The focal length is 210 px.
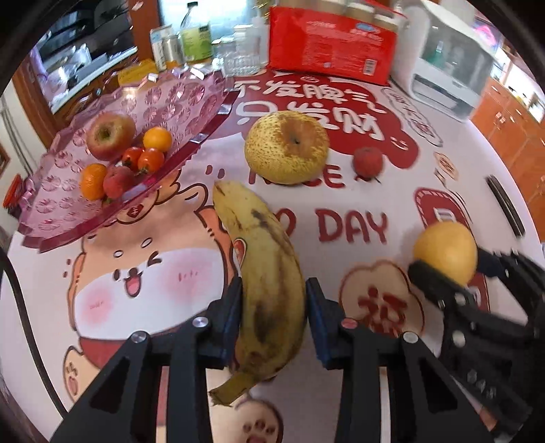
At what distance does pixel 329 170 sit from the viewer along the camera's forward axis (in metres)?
0.197

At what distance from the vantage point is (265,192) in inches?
7.15

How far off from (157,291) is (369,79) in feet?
1.740

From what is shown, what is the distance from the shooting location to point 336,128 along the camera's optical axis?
23.7cm

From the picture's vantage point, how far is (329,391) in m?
0.106

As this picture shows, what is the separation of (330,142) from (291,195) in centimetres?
9.6

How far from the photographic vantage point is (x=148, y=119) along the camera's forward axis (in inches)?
8.71

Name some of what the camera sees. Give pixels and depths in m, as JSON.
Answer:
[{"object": "pink tray", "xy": [191, 99], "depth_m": 0.203}, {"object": "speckled pear", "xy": [287, 142], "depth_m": 0.144}, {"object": "small red fruit", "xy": [368, 162], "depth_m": 0.176}]

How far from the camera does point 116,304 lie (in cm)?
12.8

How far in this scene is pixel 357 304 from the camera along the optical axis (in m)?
0.136

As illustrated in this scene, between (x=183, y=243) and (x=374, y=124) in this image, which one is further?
(x=374, y=124)

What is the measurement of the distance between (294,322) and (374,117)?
0.316 m

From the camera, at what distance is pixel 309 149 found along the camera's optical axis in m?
0.150

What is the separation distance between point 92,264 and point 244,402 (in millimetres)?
175

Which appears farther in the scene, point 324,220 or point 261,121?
point 324,220

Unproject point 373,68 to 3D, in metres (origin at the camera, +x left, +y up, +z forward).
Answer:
(-0.222, 0.353, 0.311)

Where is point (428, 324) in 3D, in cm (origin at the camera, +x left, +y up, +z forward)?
(-13.1, -7.8, 12.5)

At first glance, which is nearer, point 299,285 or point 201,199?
point 299,285
